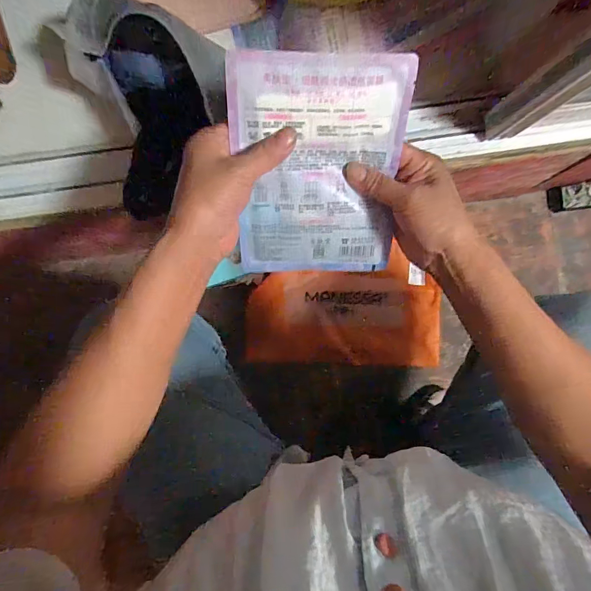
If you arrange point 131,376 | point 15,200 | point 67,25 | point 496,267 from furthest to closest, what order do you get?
point 15,200
point 67,25
point 496,267
point 131,376

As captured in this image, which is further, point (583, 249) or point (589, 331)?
point (583, 249)

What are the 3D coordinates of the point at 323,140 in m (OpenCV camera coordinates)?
(0.022, -0.119, 0.307)

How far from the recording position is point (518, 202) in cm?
76.4

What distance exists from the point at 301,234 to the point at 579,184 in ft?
2.098

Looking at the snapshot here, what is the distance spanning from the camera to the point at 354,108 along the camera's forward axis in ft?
0.954

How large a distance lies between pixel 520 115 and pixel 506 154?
0.344 ft

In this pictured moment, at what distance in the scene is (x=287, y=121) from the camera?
293 mm

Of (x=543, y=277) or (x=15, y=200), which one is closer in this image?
(x=15, y=200)

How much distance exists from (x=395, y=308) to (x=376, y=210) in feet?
1.341

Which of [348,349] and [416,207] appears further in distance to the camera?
[348,349]

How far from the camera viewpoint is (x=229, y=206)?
0.931ft

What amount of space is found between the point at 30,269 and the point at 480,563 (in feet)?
1.951

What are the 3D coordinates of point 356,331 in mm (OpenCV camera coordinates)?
(114, 67, 741)

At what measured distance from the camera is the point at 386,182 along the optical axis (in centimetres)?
31.2

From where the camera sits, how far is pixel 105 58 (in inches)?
15.77

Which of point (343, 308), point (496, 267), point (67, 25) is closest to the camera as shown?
point (496, 267)

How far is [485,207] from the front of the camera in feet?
2.494

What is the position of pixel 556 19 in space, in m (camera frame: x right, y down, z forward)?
(0.250, -0.265, 0.383)

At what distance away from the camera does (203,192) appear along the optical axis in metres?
0.272

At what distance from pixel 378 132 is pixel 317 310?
456 millimetres

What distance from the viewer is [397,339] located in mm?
727

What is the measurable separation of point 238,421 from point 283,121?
30.6cm
